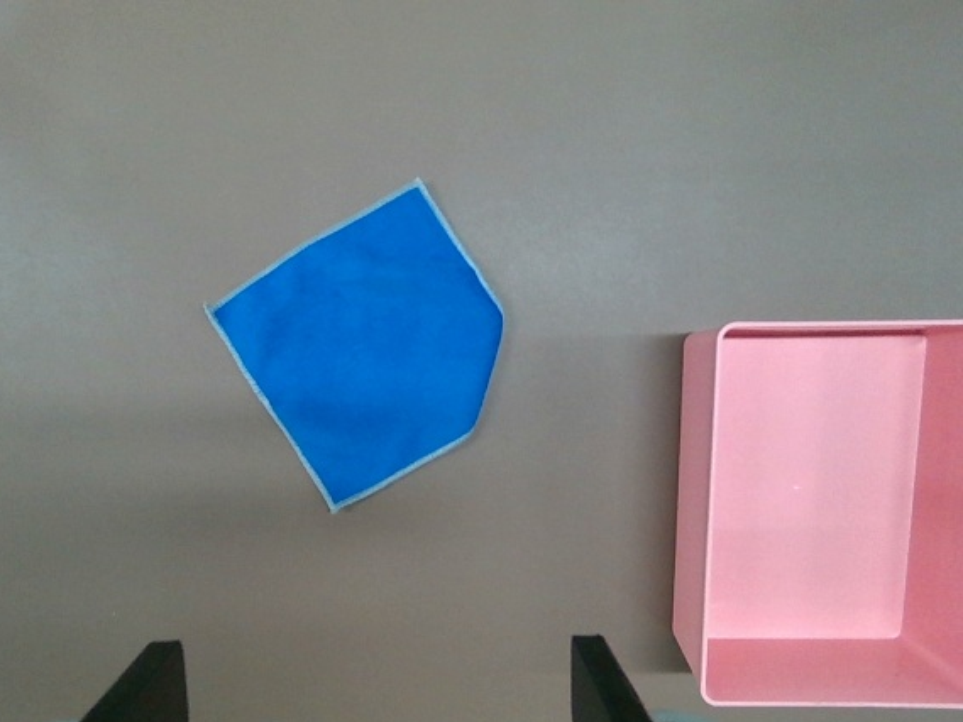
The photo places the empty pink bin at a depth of 585 millimetres.
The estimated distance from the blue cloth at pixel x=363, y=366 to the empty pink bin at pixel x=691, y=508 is 327 millimetres.
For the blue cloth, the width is 240 millimetres.
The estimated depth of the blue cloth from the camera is 624 millimetres.
